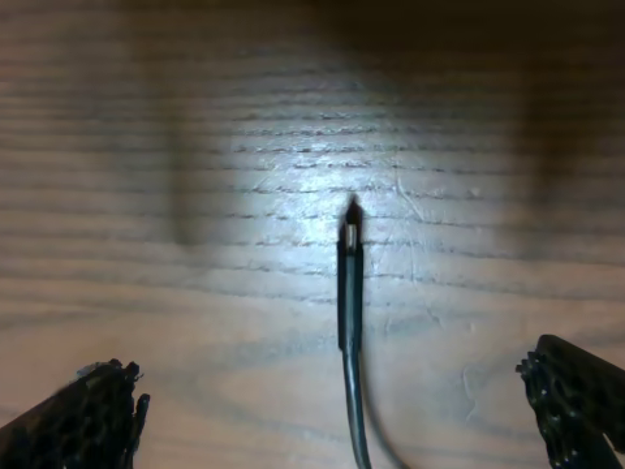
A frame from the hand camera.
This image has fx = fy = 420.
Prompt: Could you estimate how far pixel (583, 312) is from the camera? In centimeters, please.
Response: Roughly 11.7 cm.

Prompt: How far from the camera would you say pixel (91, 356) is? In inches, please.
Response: Roughly 5.8 in.

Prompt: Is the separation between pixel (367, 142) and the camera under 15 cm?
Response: Yes.

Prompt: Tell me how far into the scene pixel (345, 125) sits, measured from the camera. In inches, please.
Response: Roughly 3.7 in.

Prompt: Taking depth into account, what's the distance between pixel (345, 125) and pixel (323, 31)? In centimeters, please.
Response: Roughly 2.0 cm.

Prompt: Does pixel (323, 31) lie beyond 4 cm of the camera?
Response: Yes.

